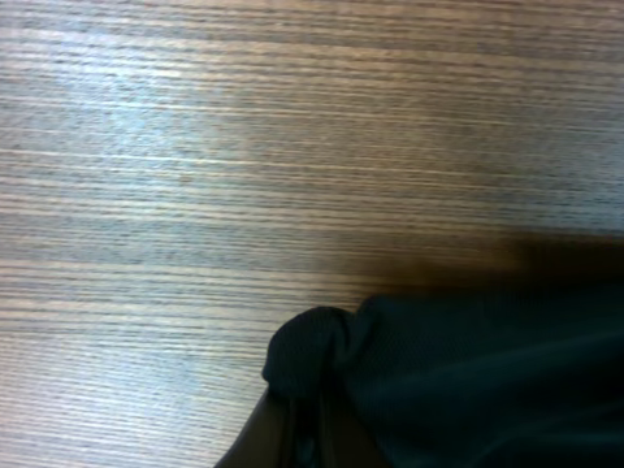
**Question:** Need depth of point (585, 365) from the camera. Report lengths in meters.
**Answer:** 0.141 meters from the camera.

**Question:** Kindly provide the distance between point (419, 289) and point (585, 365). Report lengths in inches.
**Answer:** Close to 2.5 inches.

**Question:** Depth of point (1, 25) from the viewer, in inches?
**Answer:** It's 4.7 inches away.

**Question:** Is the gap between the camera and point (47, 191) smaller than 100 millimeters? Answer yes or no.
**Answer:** No

